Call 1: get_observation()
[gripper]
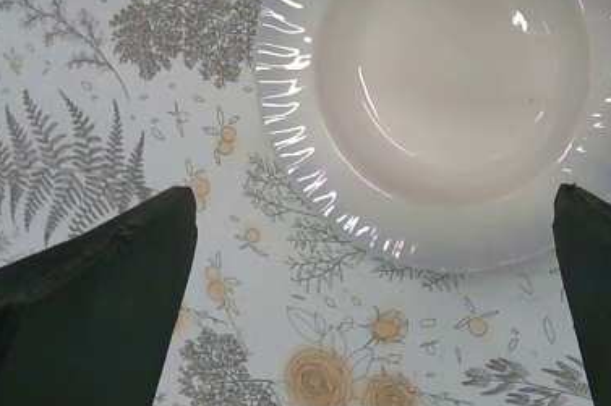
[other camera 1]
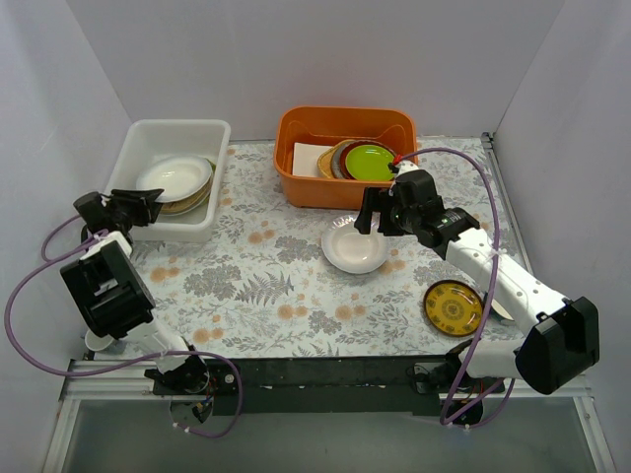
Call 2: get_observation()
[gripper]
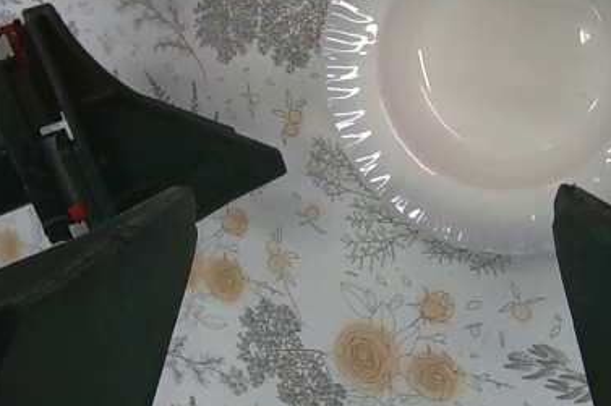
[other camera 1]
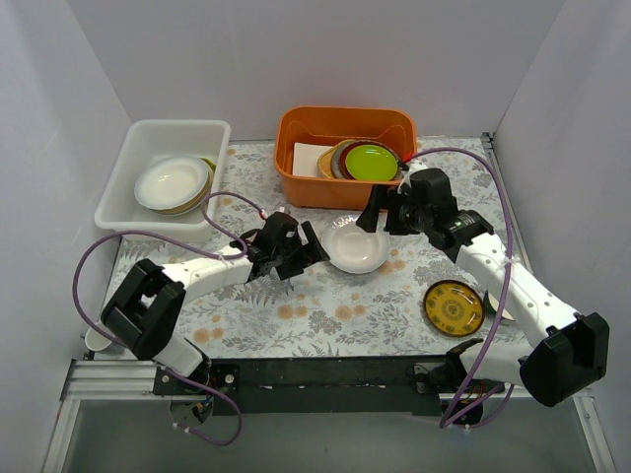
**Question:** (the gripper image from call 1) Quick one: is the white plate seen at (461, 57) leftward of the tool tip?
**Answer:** no

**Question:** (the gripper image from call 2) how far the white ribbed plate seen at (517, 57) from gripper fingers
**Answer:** 18.7 cm

